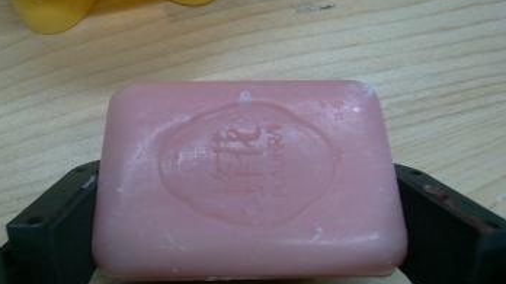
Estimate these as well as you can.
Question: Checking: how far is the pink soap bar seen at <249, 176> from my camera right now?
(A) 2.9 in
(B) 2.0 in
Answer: A

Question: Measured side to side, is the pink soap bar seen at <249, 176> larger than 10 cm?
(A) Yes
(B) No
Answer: B

